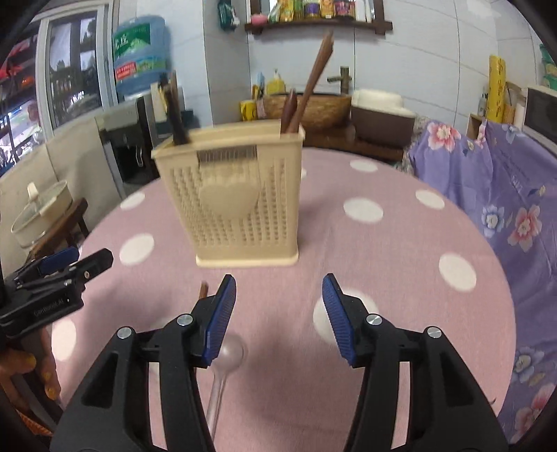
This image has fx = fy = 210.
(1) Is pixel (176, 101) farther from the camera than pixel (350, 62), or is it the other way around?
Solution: Pixel (350, 62)
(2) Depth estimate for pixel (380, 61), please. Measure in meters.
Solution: 0.756 metres
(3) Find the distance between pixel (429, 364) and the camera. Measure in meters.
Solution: 0.046 metres
